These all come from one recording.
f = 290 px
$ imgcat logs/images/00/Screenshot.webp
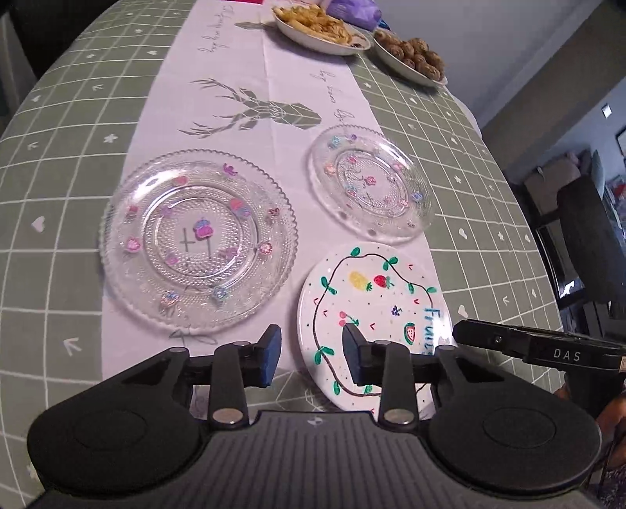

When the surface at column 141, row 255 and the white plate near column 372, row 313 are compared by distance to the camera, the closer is the surface at column 141, row 255.
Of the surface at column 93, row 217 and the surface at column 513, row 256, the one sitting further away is the surface at column 513, row 256.
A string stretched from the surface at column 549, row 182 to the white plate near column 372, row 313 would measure 271.1 cm.
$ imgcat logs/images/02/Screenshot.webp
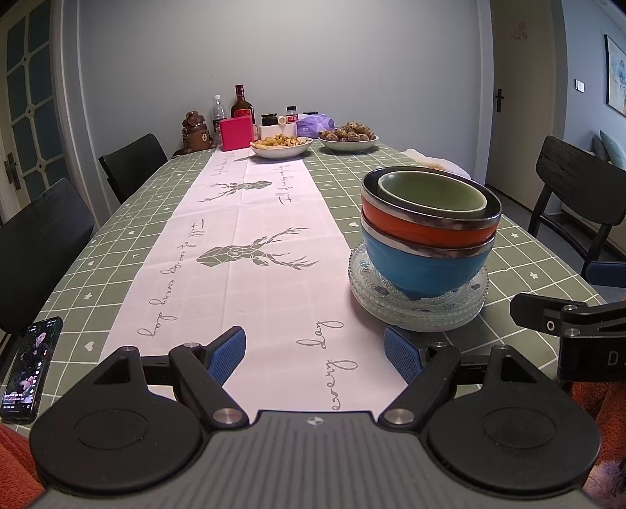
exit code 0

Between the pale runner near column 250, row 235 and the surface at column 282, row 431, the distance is 39.6 cm.
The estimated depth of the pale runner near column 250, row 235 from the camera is 43.4 cm.
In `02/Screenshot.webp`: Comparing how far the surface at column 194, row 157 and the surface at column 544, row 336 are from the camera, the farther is the surface at column 194, row 157.
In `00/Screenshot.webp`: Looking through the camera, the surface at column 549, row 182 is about 187.3 cm away.
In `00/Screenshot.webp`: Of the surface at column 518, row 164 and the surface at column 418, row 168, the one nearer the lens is the surface at column 418, row 168.
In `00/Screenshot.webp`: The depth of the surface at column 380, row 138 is 35.0 cm.
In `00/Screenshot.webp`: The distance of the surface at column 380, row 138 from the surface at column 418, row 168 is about 6.5 cm.
